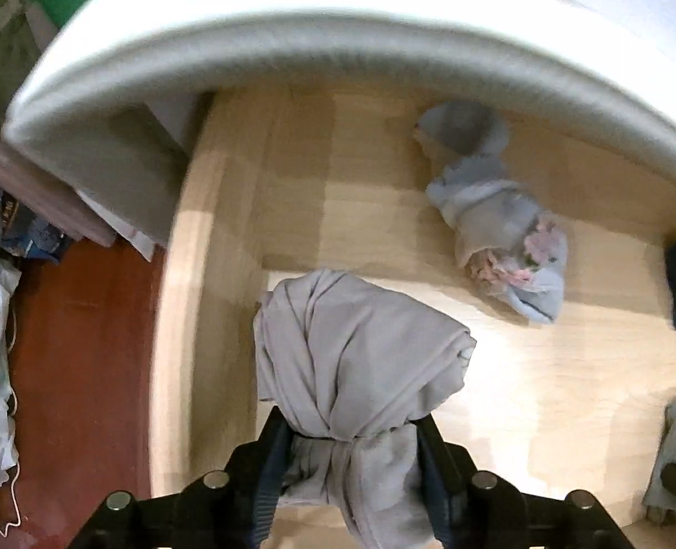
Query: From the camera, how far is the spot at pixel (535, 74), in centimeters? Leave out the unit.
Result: 4.2
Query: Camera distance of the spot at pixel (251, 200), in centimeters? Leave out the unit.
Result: 14.8
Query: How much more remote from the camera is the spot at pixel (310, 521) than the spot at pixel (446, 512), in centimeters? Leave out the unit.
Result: 8.1
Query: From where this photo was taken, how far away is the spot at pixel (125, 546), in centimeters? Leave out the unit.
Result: 4.3
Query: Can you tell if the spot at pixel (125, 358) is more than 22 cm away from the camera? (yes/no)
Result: yes
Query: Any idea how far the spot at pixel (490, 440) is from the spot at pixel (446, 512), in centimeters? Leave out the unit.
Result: 11.0
